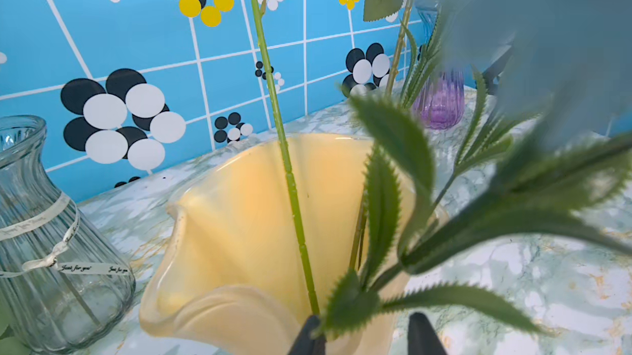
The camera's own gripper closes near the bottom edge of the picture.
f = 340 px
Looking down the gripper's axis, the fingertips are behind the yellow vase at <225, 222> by 4.0 in.
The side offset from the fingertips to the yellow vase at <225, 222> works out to 3.2 in left.
